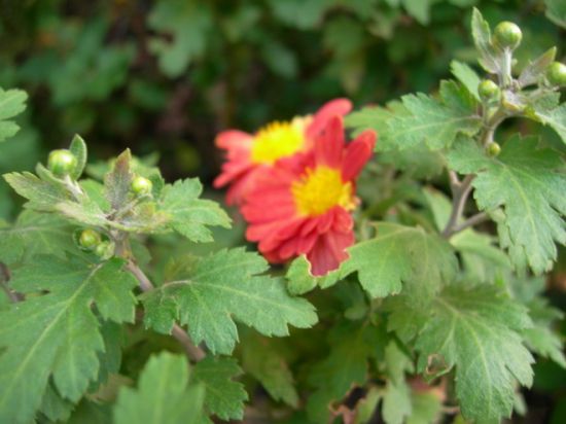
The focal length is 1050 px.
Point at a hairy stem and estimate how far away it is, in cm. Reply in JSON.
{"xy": [176, 327], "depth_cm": 24.7}
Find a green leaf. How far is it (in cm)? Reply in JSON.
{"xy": [226, 302], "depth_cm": 22.8}
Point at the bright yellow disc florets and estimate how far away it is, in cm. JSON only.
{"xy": [322, 191], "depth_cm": 27.0}
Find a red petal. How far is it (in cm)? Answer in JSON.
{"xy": [330, 144], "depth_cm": 26.8}
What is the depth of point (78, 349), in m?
0.213
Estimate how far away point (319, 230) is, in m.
0.255
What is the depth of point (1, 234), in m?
0.245
